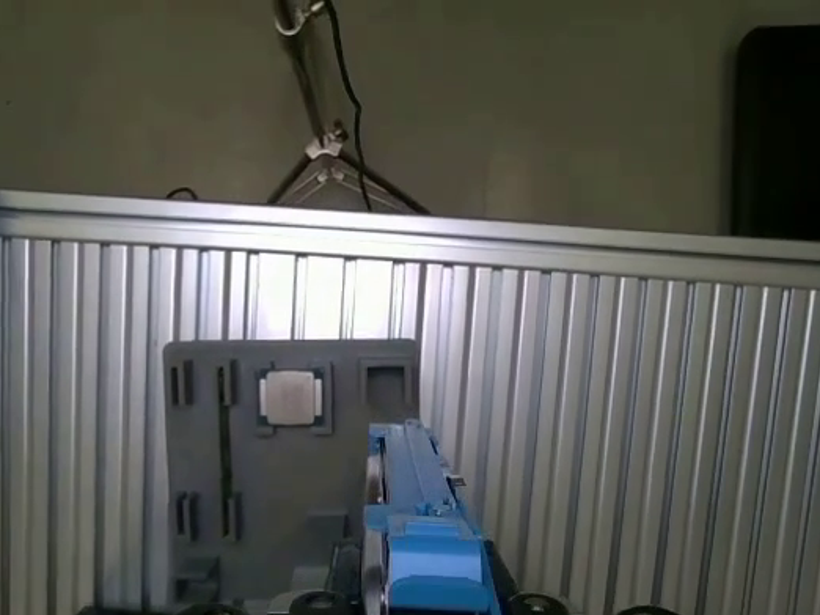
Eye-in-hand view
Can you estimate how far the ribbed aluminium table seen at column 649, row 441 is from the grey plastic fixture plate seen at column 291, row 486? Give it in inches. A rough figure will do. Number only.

12

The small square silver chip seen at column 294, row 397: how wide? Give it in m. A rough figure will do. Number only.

0.05

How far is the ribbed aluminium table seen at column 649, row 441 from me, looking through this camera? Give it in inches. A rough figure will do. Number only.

20

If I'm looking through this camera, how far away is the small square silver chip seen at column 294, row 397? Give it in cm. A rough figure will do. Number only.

49

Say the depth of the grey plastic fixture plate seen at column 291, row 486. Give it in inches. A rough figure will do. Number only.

20

